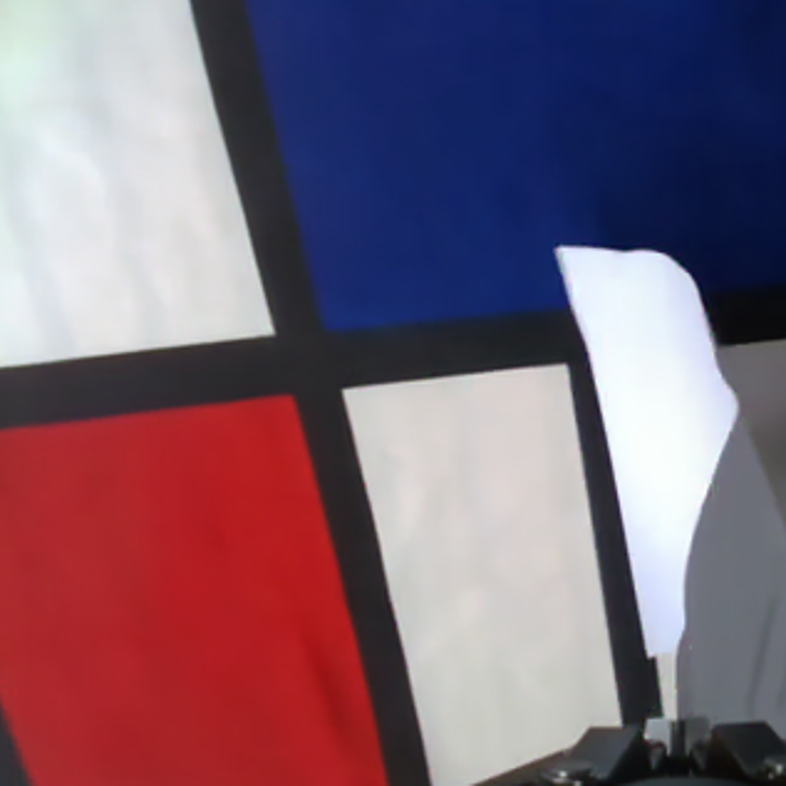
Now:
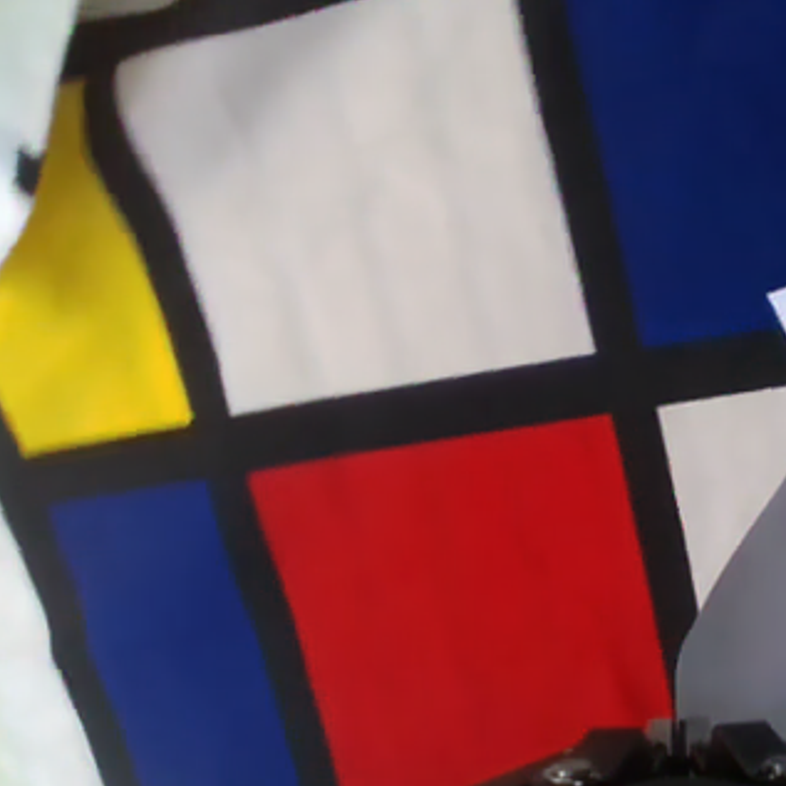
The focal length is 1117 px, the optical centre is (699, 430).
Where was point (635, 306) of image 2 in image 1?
[318, 291]
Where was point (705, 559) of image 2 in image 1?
[393, 535]
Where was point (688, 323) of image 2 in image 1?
[372, 311]
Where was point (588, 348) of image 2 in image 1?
[267, 330]
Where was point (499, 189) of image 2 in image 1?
[166, 165]
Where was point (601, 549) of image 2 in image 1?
[286, 525]
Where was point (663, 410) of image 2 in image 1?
[349, 393]
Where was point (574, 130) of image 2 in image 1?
[247, 110]
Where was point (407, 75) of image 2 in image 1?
[58, 37]
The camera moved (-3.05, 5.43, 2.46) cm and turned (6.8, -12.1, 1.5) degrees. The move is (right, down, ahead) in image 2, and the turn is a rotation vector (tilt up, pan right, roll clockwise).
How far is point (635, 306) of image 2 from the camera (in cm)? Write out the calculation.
In image 1: (318, 291)
Lens distortion: small
Without the rotation = (318, 291) rotated by (-6.8, 12.1, -1.5) degrees = (567, 435)
Shift in y = 435 − 306 = 129 px
Pixels from centre = 435 − 430 = 5 px
Depth = (focal length × move down − pixels from centre × move ahead) / shift = (1117 × 5.43 − 5 × 2.46) / 129 = (6065.31 − 12.3) / 129 = 6053.01 / 129 = 46.9 cm
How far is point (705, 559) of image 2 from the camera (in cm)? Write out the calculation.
In image 1: (393, 535)
Lens distortion: small
Without the rotation = (393, 535) rotated by (-6.8, 12.1, -1.5) degrees = (638, 670)
Shift in y = 670 − 559 = 111 px
Pixels from centre = 670 − 430 = 240 px
Depth = (focal length × move down − pixels from centre × move ahead) / shift = (1117 × 5.43 − 240 × 2.46) / 111 = (6065.31 − 590.4) / 111 = 5474.91 / 111 = 49.3 cm
